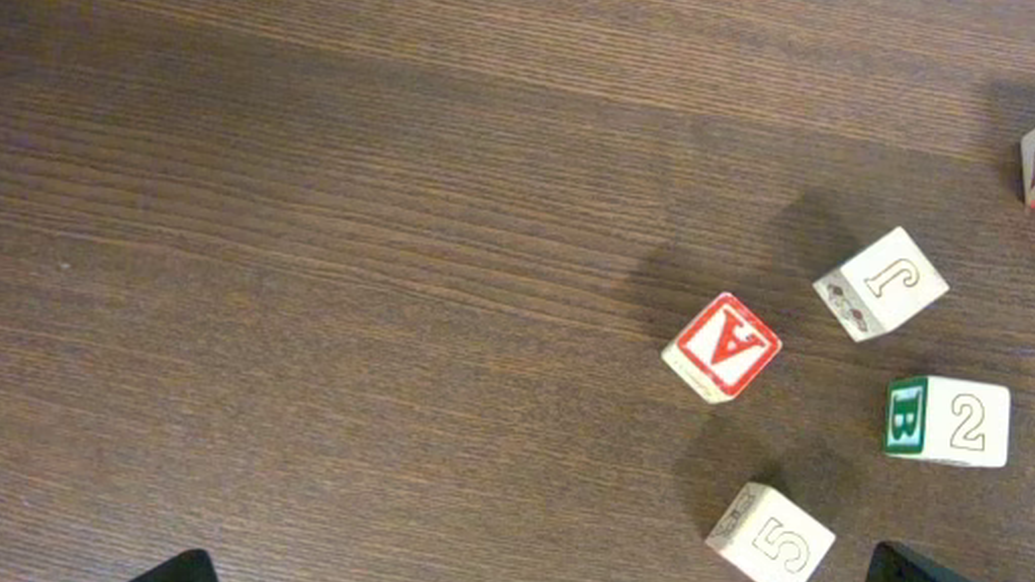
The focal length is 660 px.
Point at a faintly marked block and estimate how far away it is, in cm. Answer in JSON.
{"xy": [884, 285], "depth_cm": 24.6}
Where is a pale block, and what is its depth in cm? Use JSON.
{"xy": [722, 348], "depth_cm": 24.2}
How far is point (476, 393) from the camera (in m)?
0.272
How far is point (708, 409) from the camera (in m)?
0.271
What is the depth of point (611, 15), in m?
0.298
